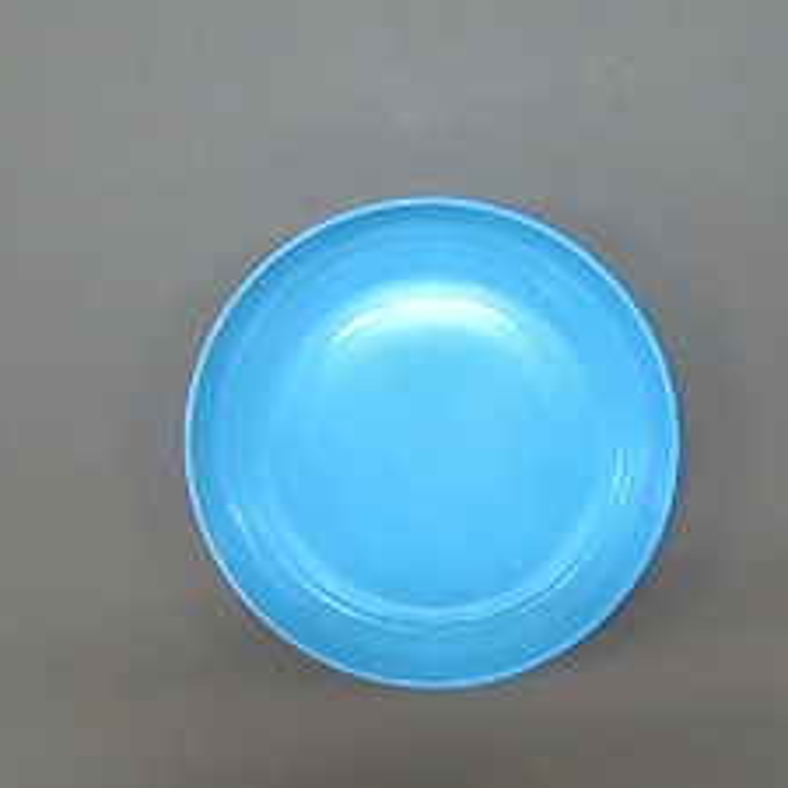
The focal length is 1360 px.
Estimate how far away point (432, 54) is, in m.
0.553
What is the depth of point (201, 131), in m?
0.559
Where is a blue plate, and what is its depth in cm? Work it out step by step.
Pixel: (429, 418)
Edge pixels: (187, 444), (677, 444)
Size in pixels = 677 - 187 = 490 px
Real size: about 19.6 cm
Distance = focal length * real size / size in pixels = 1360 * 19.6 / 490 = 54.4 cm
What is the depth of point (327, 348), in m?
0.556
